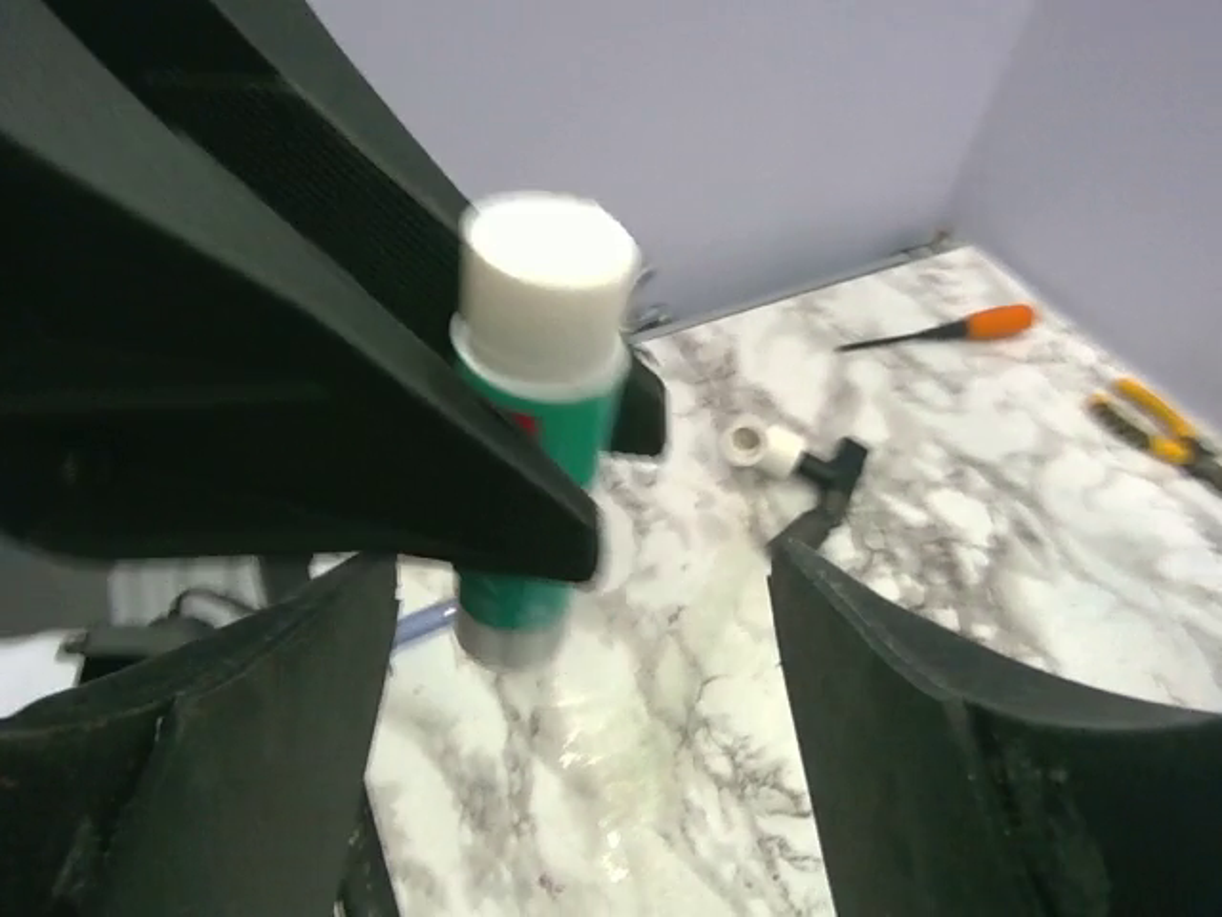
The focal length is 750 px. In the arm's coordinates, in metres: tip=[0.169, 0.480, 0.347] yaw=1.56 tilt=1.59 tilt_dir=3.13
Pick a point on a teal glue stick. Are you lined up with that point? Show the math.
Teal glue stick: pixel (548, 258)
Where the gripper would land if lowered straight down: (578, 905)
Gap right in the picture ≈ -0.005 m
Gap up in the picture ≈ -0.021 m, after correcting for the viewing angle (in raw pixels, the point is above the landing spot)
Picture right, in the arm's axes = (cos(yaw), sin(yaw)) = (cos(1.56), sin(1.56)) = (0.011, 1.000)
Picture up, in the arm's axes = (-sin(yaw), cos(yaw)) = (-1.000, 0.011)
Move = gap right × picture right + gap up × picture up = -0.005 × (0.011, 1.000) + (-0.021) × (-1.000, 0.011) = (0.021, -0.005) m
New position = tip + move = (0.169, 0.480) + (0.021, -0.005) = (0.190, 0.475) m
Distance to move = √(0.021² + (-0.005)²) = 0.022 m
Lined up (within 0.02 m)? 0.022 ≥ 0.02, so no
